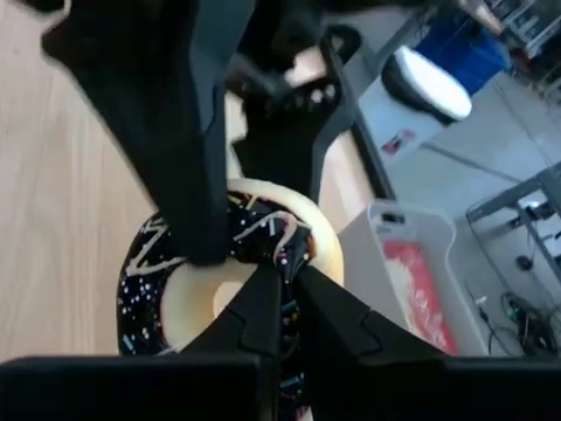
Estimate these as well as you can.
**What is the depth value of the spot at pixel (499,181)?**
312.8 centimeters

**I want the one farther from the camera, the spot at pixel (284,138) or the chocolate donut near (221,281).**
the spot at pixel (284,138)

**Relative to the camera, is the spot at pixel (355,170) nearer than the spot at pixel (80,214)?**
nope

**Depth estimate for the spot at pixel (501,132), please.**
380.2 centimeters

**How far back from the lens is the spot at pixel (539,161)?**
395.2 centimeters

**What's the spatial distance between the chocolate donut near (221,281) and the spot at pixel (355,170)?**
43.5 centimeters

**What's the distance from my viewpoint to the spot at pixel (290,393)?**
9.6 centimeters

